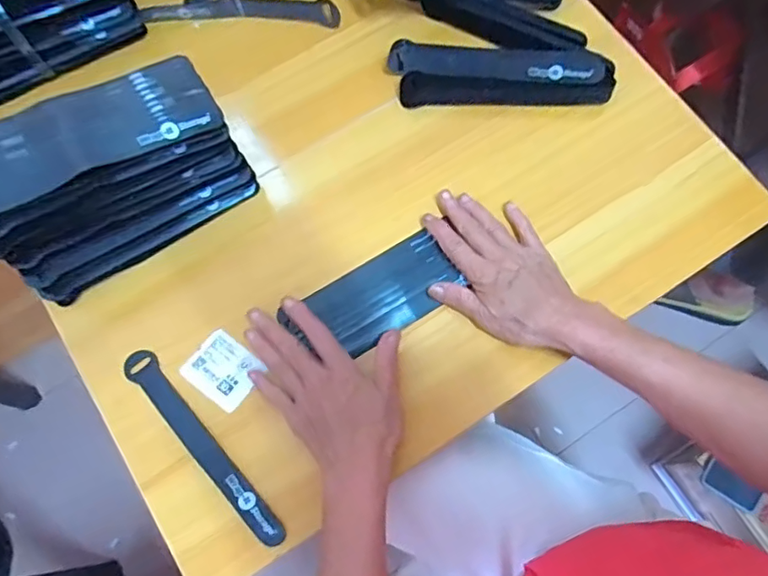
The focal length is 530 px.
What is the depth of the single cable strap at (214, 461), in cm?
42.4
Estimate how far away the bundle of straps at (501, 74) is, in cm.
50.1
